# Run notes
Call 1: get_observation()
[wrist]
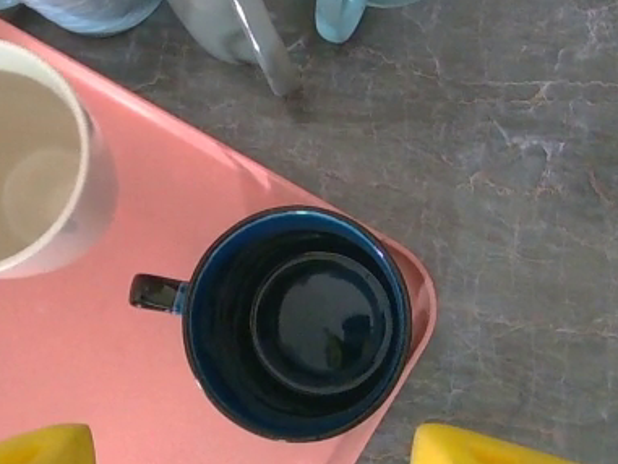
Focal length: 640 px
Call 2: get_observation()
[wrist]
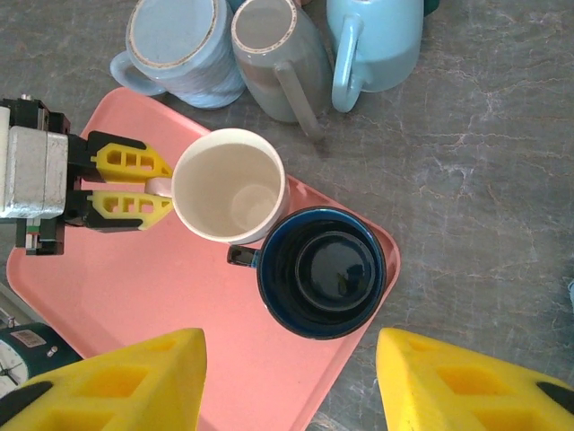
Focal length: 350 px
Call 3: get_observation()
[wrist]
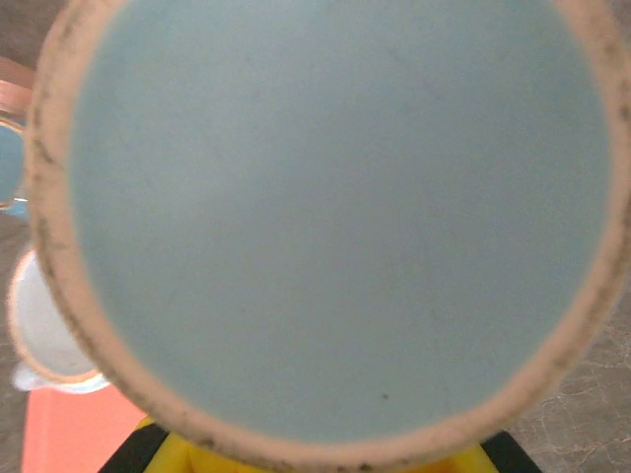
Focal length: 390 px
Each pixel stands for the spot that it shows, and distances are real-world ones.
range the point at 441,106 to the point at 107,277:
5.3 cm
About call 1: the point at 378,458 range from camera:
31.7 cm
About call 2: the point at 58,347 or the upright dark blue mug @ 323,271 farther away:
The point at 58,347
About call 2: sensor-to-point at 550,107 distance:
29.7 cm
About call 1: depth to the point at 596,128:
32.4 cm
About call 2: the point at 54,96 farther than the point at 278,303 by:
19.2 cm
